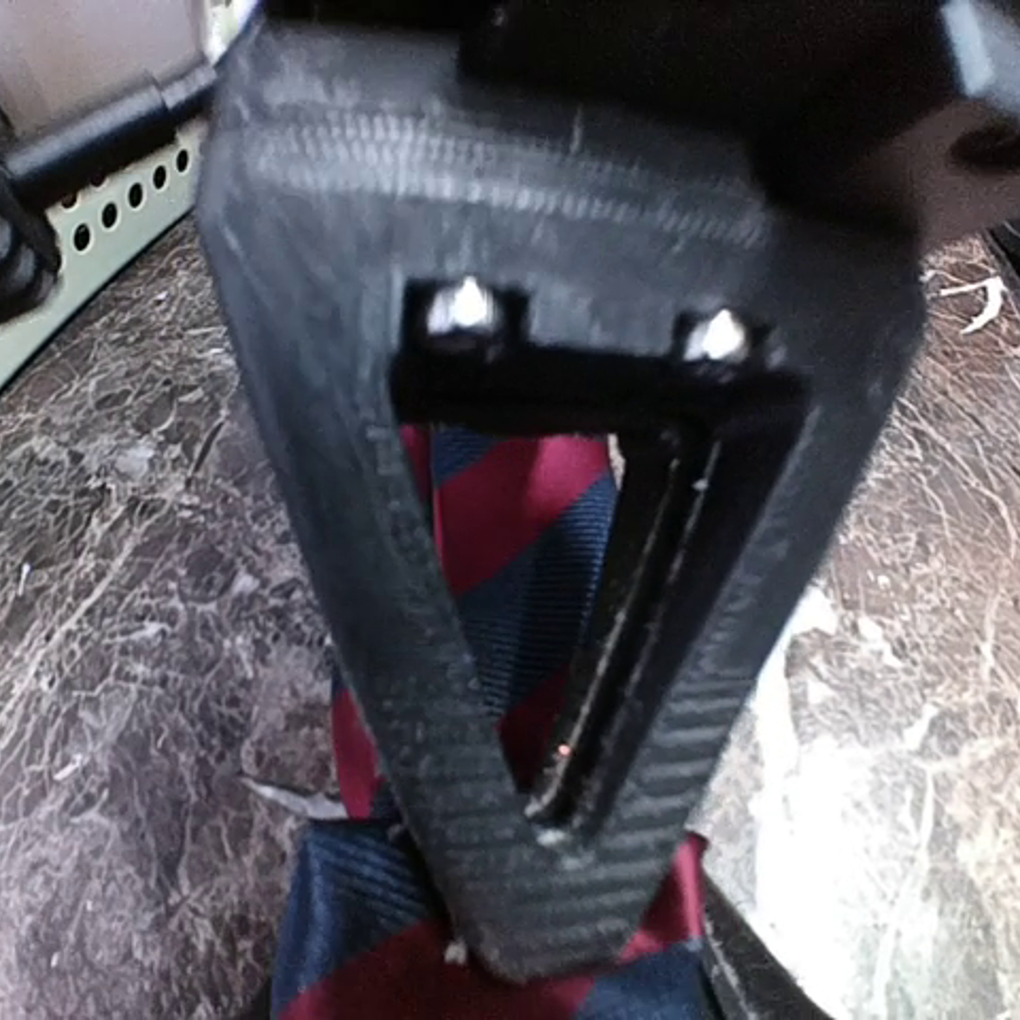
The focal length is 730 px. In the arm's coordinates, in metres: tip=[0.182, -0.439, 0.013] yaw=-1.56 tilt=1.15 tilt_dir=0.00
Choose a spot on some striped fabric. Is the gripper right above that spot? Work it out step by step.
Striped fabric: pixel (368, 946)
Going straight down, the gripper lands at: (526, 899)
Gap right in the picture ≈ -0.016 m
Gap up in the picture ≈ -0.012 m
Picture right, in the arm's axes = (cos(yaw), sin(yaw)) = (cos(-1.56), sin(-1.56)) = (0.011, -1.000)
Picture up, in the arm's axes = (-sin(yaw), cos(yaw)) = (1.000, 0.011)
Move = gap right × picture right + gap up × picture up = -0.016 × (0.011, -1.000) + (-0.012) × (1.000, 0.011) = (-0.012, 0.016) m
New position = tip + move = (0.182, -0.439) + (-0.012, 0.016) = (0.170, -0.423) m
Length of the move = √((-0.012)² + 0.016²) = 0.02000 m
Lined up (within 0.02 m)? 0.02000 ≥ 0.02, so no
